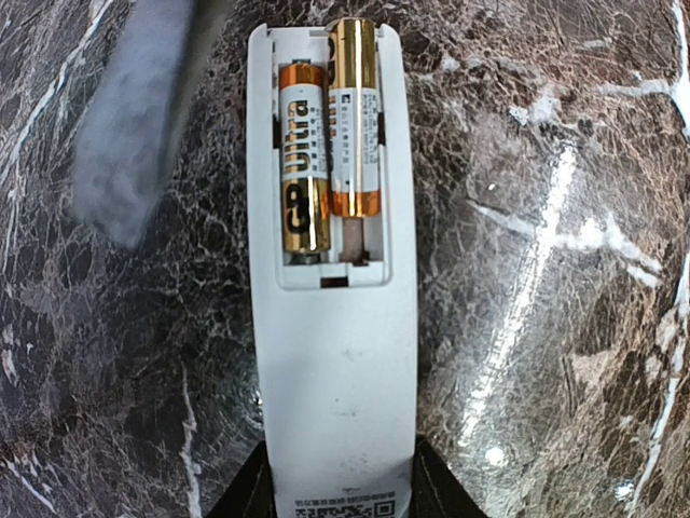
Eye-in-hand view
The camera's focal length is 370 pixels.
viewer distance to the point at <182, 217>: 4.0 inches
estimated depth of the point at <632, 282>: 3.5 inches
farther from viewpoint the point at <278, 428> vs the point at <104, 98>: the point at <104, 98>
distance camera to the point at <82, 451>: 4.4 inches
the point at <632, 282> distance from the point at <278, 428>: 4.3 inches
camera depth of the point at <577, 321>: 3.6 inches
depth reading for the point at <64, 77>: 4.1 inches
